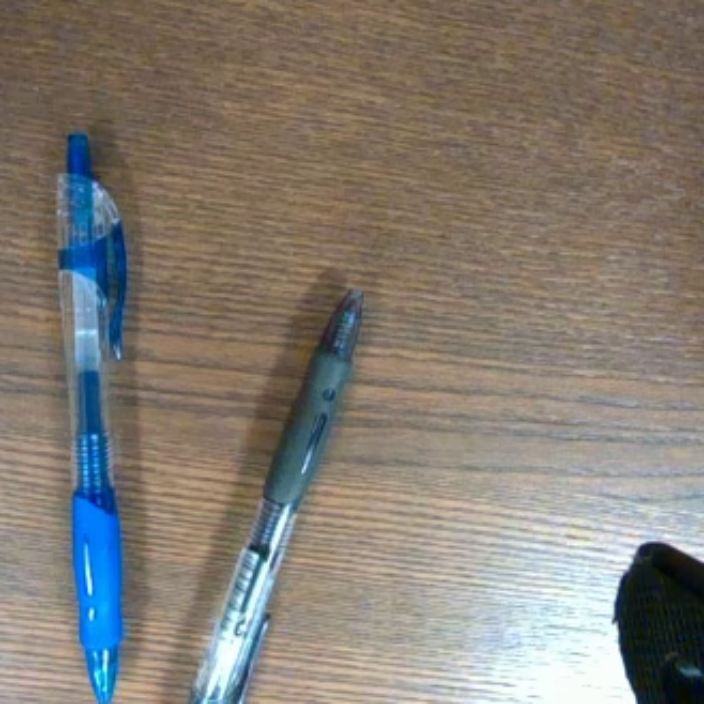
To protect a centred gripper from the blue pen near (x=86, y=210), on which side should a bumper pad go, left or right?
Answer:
left
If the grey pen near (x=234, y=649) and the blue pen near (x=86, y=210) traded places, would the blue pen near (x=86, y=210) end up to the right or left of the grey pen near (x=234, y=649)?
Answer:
right
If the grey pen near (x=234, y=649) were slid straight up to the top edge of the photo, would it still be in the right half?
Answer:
no
